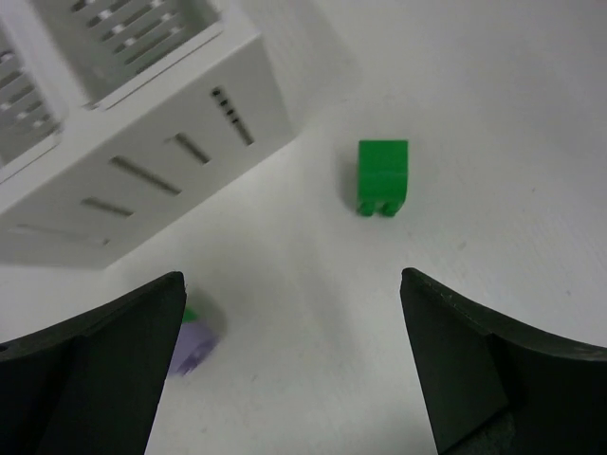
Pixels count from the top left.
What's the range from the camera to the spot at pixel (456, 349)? About 9.4 centimetres.
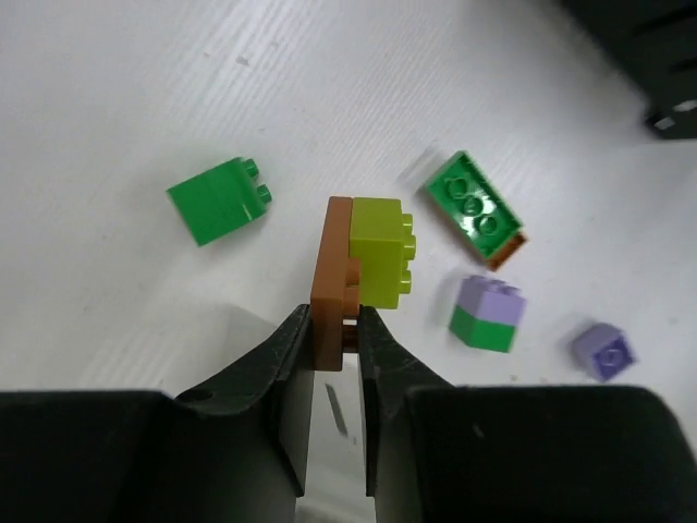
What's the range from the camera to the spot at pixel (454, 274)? About 29.1 centimetres.
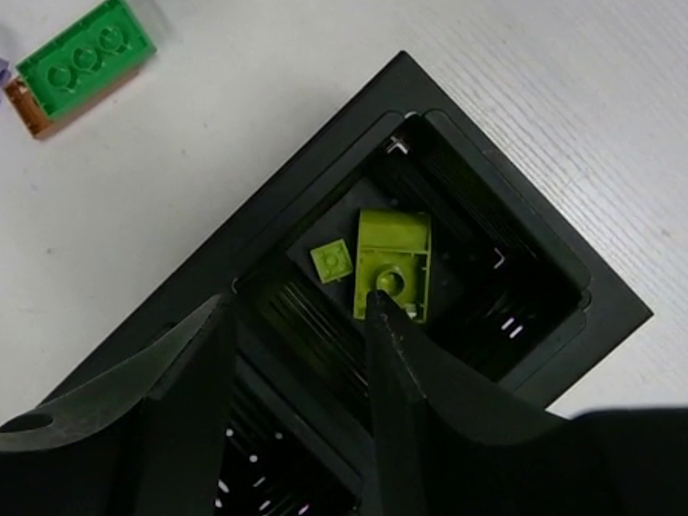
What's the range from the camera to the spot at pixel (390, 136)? About 18.3 centimetres.
